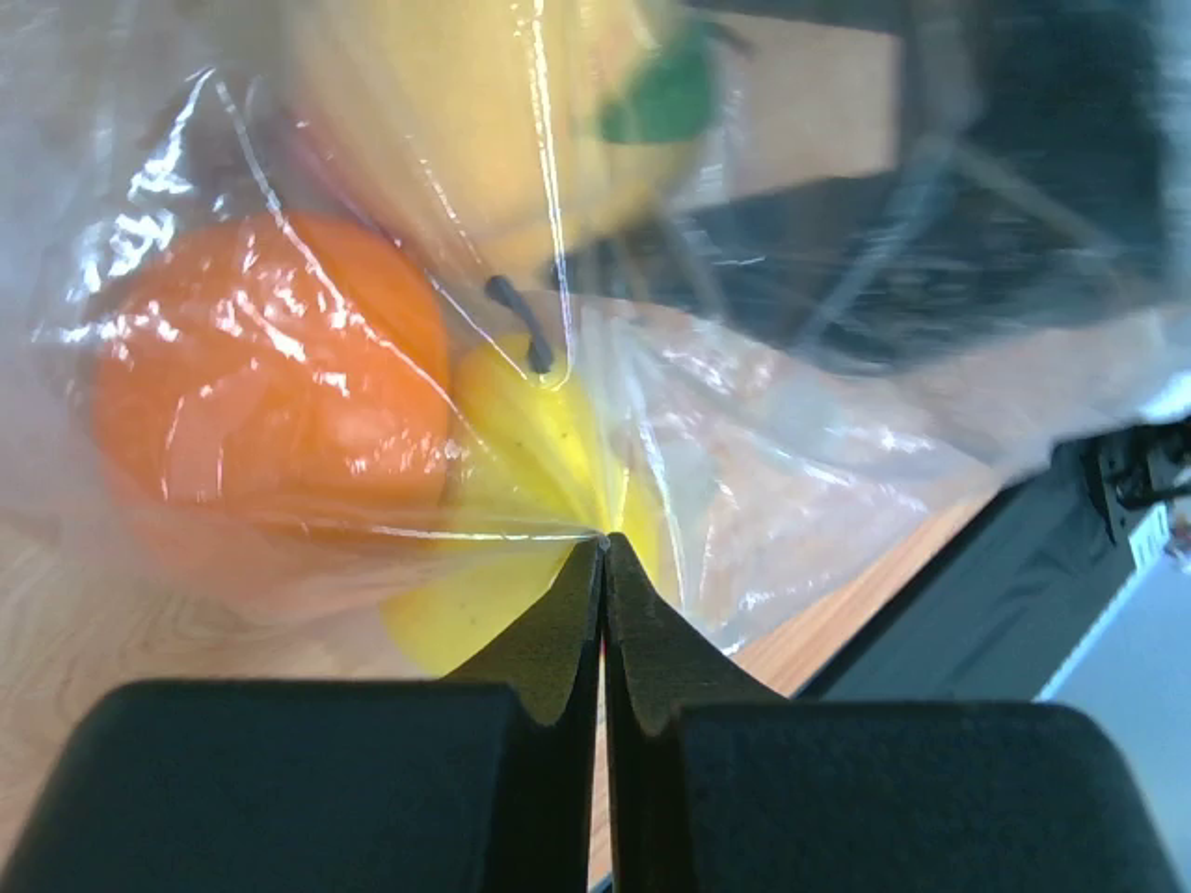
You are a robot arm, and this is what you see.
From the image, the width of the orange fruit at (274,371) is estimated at 8.0 cm.
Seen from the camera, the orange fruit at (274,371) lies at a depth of 17.9 cm.
